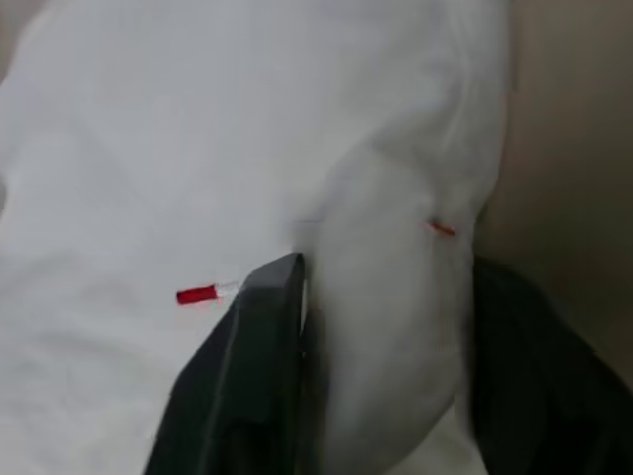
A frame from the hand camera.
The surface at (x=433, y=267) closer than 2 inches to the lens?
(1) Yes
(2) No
(2)
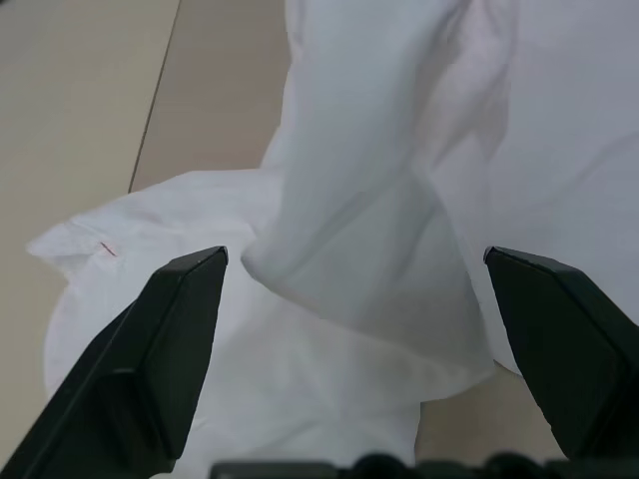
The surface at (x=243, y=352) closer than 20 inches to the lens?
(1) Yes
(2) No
(1)
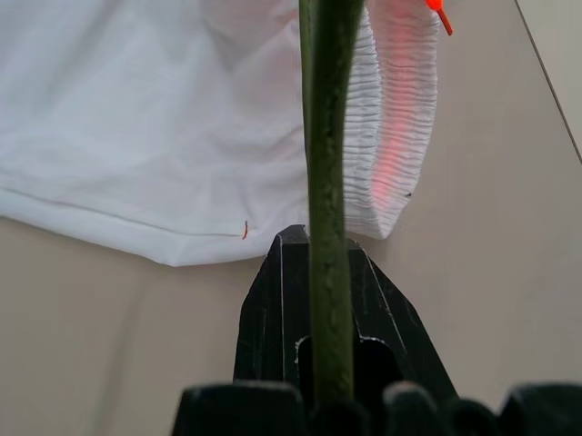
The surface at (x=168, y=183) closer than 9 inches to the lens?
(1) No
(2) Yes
(2)
